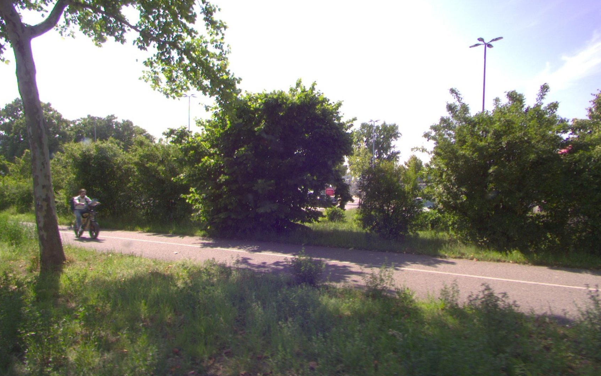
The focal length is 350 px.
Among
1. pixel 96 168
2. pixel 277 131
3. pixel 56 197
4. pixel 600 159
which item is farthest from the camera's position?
pixel 96 168

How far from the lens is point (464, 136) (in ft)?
29.5

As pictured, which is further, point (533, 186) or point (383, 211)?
point (383, 211)

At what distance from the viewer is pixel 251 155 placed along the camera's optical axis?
10988 mm

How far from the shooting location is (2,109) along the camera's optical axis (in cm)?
7621

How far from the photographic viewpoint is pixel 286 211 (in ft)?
35.8

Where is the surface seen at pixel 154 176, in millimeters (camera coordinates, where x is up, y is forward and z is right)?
(479, 15265, -6428)

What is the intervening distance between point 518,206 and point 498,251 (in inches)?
45.6

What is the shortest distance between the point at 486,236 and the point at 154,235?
10650 millimetres

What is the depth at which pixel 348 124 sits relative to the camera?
532 inches

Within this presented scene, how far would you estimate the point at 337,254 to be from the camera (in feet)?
28.2

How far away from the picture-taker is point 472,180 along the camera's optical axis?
8634mm

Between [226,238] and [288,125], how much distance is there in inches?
165

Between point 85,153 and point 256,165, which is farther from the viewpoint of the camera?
point 85,153

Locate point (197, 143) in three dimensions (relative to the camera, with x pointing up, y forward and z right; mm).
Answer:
(1526, 12471, -3690)

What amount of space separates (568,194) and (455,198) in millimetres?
2542

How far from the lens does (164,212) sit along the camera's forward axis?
1582 cm

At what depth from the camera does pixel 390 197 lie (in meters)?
10.4

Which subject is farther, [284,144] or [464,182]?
[284,144]

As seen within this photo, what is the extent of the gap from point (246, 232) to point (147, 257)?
4.12 metres

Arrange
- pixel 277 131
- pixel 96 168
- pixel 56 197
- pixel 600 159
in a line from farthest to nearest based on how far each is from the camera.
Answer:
pixel 96 168
pixel 277 131
pixel 600 159
pixel 56 197

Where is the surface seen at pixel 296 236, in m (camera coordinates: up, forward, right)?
(-1.46, 10.78, -0.12)

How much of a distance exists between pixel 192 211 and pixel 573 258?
1328cm
